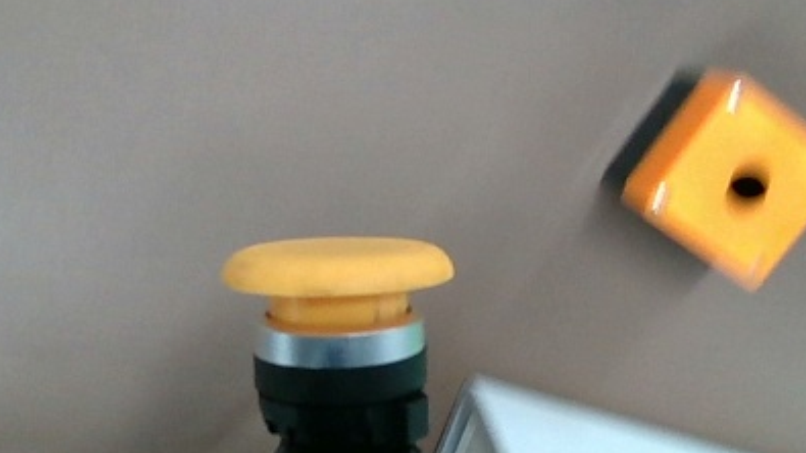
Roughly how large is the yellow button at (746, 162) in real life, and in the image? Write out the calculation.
True size ~ 8.0 cm
Opposite edges: (683, 245), (788, 109)
Size in the image = sqrt((788 - 683)**2 + (245 - 109)**2) = 172 px
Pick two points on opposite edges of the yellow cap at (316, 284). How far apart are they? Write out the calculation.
True size ~ 3.7 cm
Opposite edges: (227, 284), (437, 284)
Size in the image = 437 - 227 = 210 px
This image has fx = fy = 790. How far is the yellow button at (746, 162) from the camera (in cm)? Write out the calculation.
Depth = focal length * true size / size in the image = 790 * 8.0 / 172 = 36.7 cm
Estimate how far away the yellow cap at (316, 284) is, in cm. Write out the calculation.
Depth = focal length * true size / size in the image = 790 * 3.7 / 210 = 13.9 cm
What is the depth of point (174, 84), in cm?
39.8
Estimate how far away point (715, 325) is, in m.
0.469
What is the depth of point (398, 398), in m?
0.135
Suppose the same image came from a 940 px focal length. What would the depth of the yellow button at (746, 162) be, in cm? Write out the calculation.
Depth = focal length * true size / size in the image = 940 * 8.0 / 172 = 43.7 cm
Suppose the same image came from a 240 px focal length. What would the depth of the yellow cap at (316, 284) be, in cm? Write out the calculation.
Depth = focal length * true size / size in the image = 240 * 3.7 / 210 = 4.2 cm
